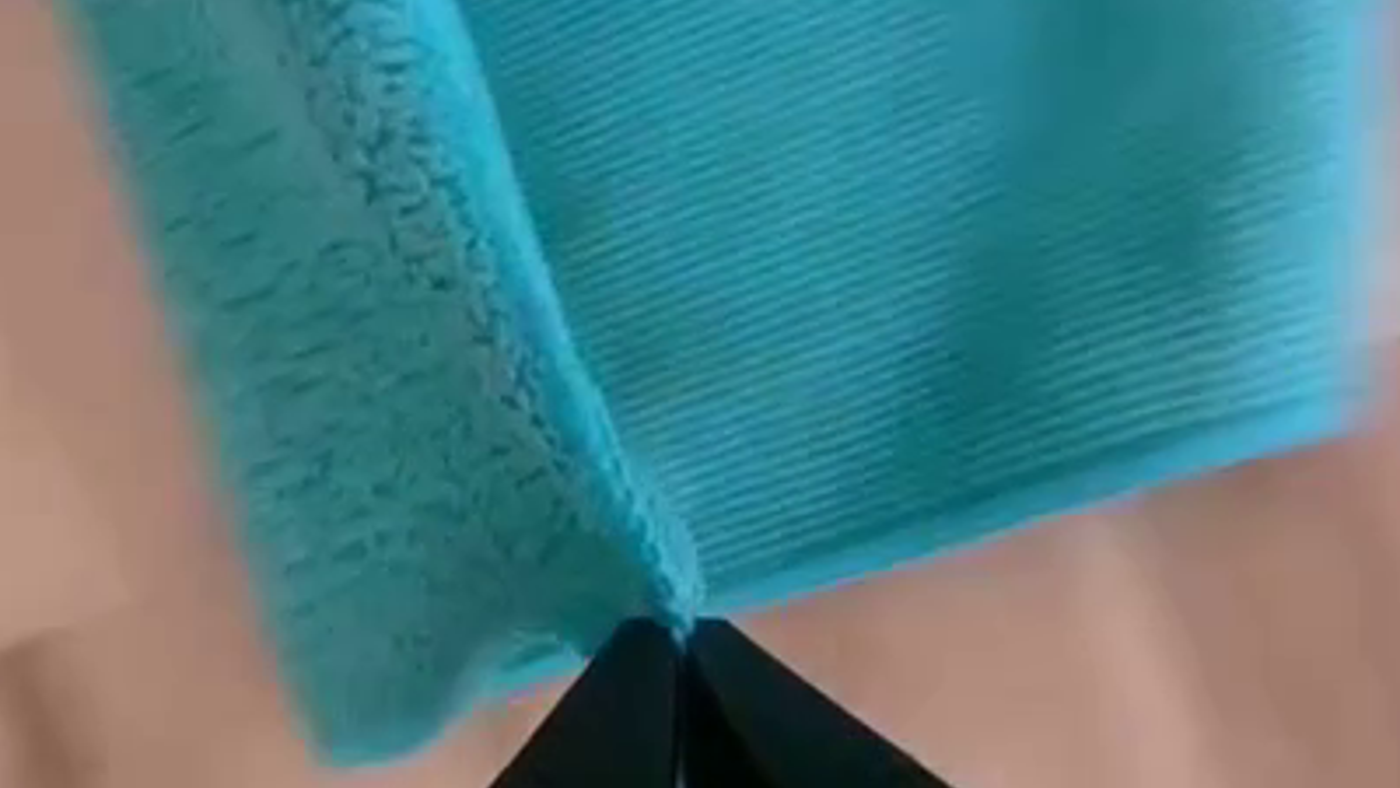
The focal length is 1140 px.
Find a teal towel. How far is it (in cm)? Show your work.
Position in the image: (754, 204)
Edge pixels: (169, 302), (1359, 302)
Size in the image = 1359 − 169 = 1190 px
Real size ≈ 15.2 cm
Distance = focal length × real size / size in the image = 1140 × 15.2 / 1190 = 14.6 cm
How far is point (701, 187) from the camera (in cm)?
15.0
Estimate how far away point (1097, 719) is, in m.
0.152
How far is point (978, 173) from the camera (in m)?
0.143
